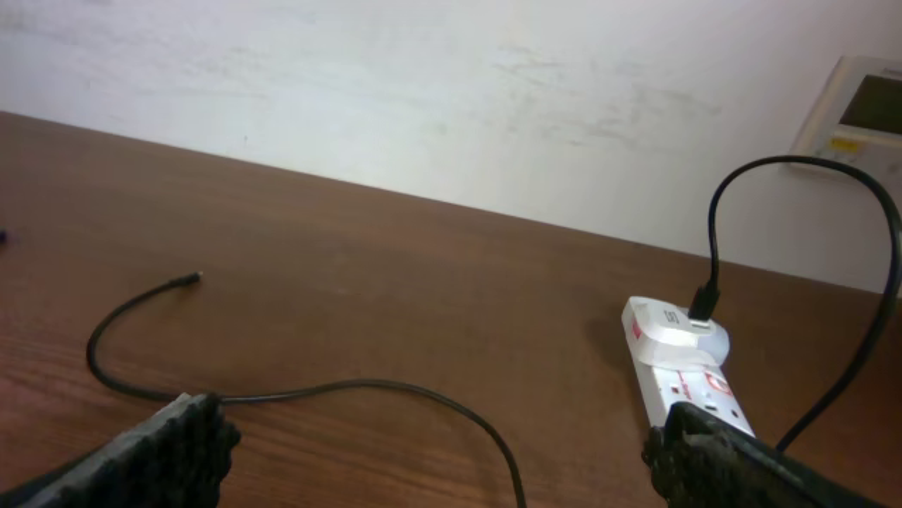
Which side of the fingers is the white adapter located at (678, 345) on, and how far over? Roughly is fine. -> My estimate is 17 cm to the right.
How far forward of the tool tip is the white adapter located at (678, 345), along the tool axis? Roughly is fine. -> 21 cm ahead.
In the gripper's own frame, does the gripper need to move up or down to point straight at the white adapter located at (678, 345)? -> You'd move down.
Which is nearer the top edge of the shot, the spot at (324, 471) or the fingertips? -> The fingertips are closer to the top edge than the spot at (324, 471).
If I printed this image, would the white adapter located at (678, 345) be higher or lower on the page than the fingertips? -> The white adapter located at (678, 345) is higher in the image.
